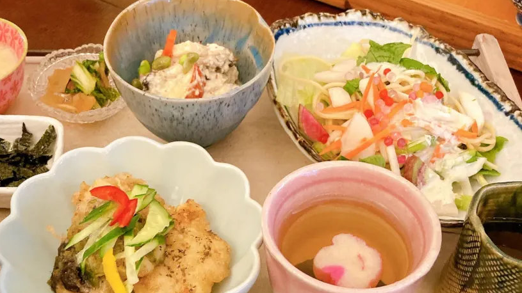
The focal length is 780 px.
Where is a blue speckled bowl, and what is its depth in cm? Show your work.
Location: (196, 27)
Endpoints: (106, 38), (266, 81)
Size in pixels = √((266 − 106)² + (81 − 38)²) = 166 px
Real size ≈ 10.7 cm
Depth = focal length × real size ÷ size in pixels = 780 × 10.7 ÷ 166 = 50.3 cm
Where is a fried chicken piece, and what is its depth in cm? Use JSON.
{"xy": [95, 270], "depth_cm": 41.8}
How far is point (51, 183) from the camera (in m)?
0.46
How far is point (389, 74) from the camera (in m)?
0.53
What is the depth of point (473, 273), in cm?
38.7
